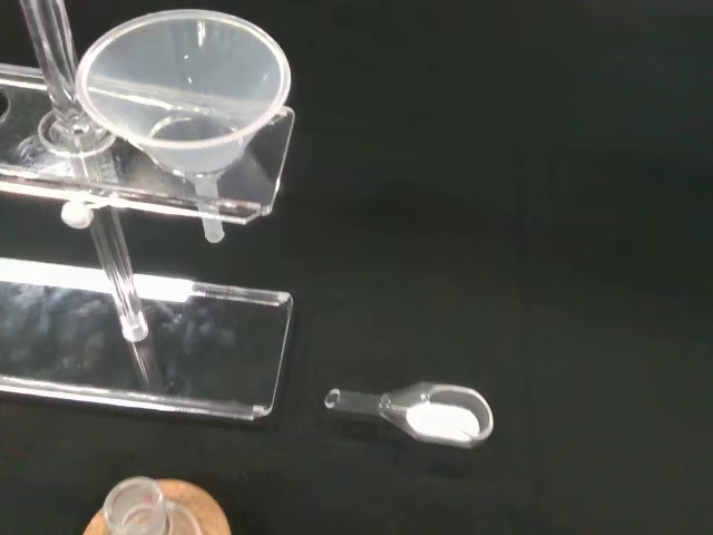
* **measured depth of the spot at <20, 391>:** 42.8 cm
* **distance between the spot at <135, 343> and the spot at <322, 220>:** 17.4 cm
* **dist the spot at <655, 478> to the spot at <16, 429>:** 39.3 cm
* **dist the spot at <603, 449> to the spot at <270, 186>:** 27.9 cm
* **depth to the spot at <270, 186>:** 31.3 cm
